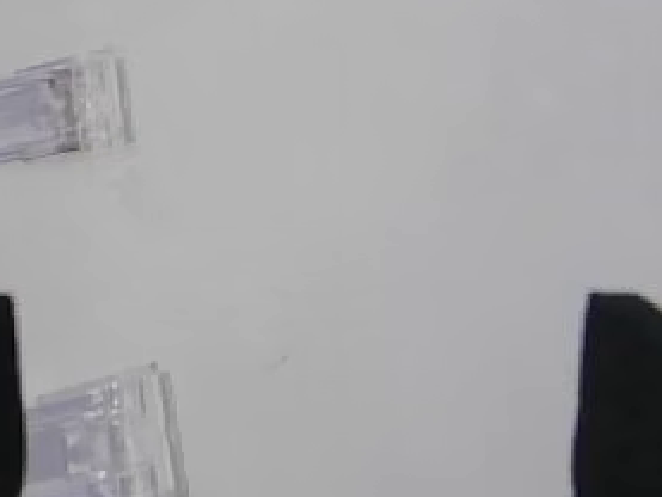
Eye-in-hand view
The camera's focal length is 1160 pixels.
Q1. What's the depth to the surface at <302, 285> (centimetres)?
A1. It's roughly 34.1 cm from the lens.

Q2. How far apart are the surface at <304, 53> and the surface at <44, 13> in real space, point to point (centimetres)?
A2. My estimate is 9.3 cm.

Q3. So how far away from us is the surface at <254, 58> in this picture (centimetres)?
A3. Looks like 38.6 cm.

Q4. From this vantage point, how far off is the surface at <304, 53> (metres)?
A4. About 0.387 m from the camera.

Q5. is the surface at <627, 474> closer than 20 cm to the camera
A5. Yes.

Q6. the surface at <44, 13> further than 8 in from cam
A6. Yes.

